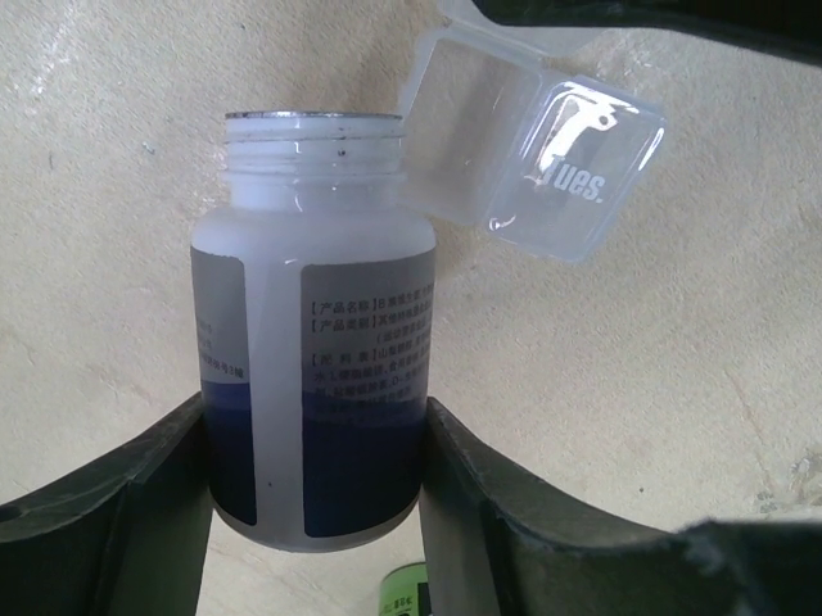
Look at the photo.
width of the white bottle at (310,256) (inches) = 1.8
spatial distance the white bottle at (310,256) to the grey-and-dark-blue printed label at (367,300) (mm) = 13
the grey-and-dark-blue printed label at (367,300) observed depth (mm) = 98
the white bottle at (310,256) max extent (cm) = 8.4
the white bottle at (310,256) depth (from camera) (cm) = 9.5
